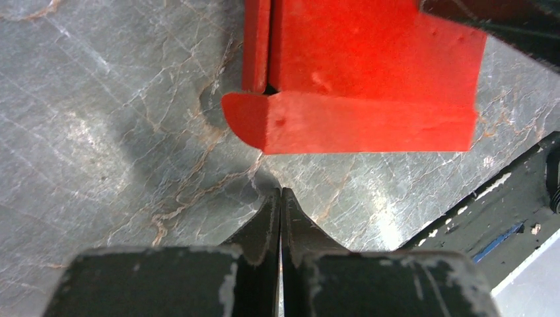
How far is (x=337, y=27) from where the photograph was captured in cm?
11.1

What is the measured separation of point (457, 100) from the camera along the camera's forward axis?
14.9 centimetres

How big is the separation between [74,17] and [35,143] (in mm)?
48

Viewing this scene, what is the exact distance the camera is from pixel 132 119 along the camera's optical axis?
11.7 centimetres

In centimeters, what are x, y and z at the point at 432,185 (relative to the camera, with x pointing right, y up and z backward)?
(10.7, -1.9, -20.5)

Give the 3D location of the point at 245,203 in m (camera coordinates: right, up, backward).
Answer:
(-0.020, -0.022, -0.147)

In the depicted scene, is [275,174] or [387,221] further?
[387,221]

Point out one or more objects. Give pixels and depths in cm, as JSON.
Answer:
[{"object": "box", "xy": [370, 79], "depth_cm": 12.1}]

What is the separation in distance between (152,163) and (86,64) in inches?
1.76

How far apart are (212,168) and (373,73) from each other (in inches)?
3.30

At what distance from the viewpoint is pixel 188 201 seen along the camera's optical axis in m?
0.135

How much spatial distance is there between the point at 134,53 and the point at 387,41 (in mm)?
104

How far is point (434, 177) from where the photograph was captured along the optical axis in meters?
0.204

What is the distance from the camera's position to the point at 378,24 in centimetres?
11.9

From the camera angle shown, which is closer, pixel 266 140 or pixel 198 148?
pixel 266 140

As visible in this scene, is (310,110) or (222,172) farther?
(222,172)

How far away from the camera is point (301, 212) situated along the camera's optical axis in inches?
4.27

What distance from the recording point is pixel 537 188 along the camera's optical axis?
0.878 feet
